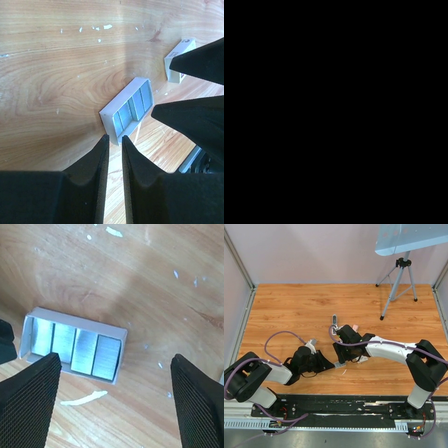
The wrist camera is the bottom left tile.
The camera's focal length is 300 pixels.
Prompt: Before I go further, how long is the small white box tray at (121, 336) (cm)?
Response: Roughly 5.8 centimetres.

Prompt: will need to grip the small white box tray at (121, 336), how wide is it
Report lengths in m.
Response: Looks like 0.033 metres.

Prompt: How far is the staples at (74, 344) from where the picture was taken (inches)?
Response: Approximately 6.7 inches.

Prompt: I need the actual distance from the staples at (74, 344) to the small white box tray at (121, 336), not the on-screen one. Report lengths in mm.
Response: The distance is about 27 millimetres.

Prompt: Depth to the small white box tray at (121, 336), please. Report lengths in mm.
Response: Its depth is about 166 millimetres.

